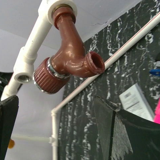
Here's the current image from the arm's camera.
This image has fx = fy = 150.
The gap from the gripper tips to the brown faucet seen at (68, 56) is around 2 inches.
